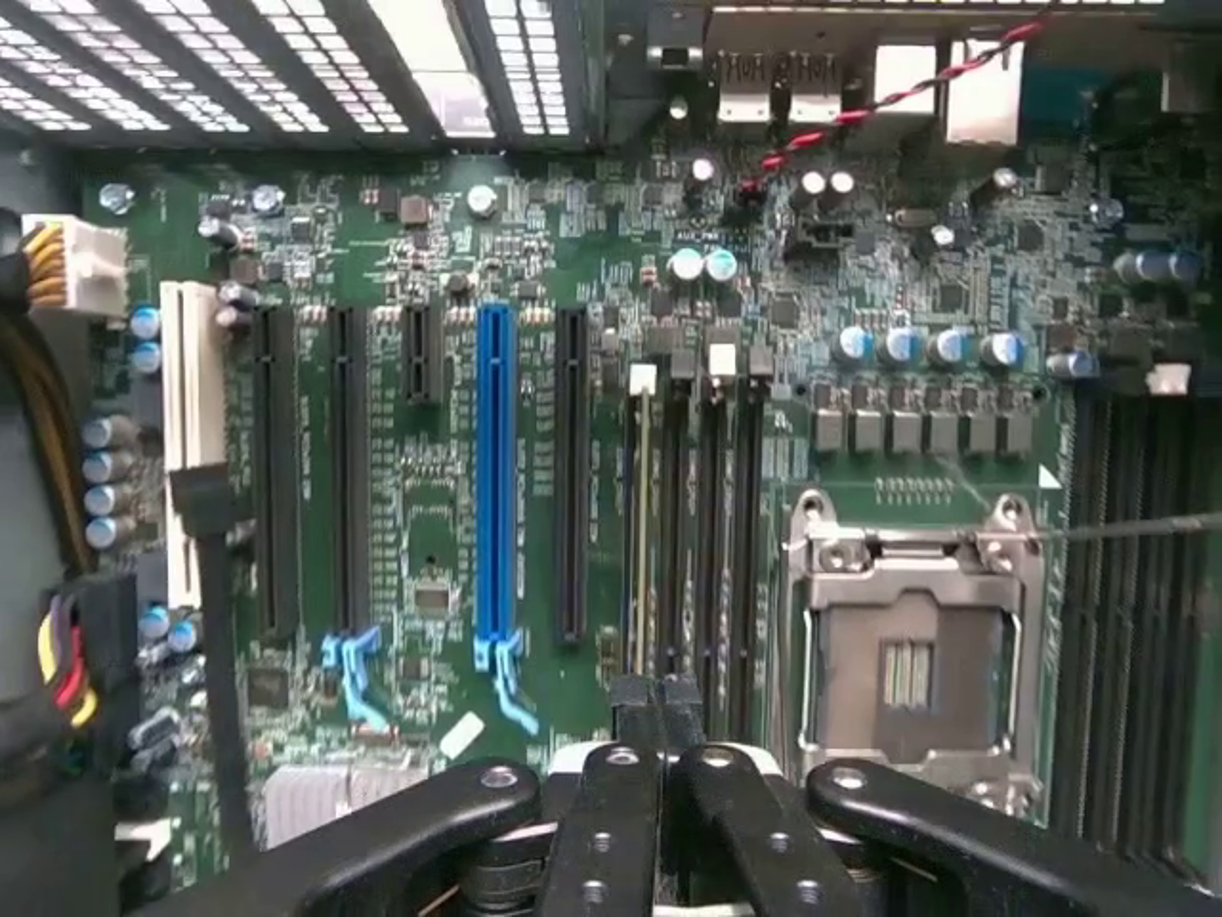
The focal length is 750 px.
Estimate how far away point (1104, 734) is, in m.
0.21
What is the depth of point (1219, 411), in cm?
20.2
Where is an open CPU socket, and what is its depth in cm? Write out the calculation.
Position in the image: (915, 648)
Opposite edges: (801, 648), (1042, 655)
Size in pixels = √((1042 − 801)² + (655 − 648)²) = 241 px
True size ≈ 6.9 cm
Distance from the camera = focal length × true size ÷ size in pixels = 750 × 6.9 ÷ 241 = 21.5 cm
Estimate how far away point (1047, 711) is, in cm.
21.2
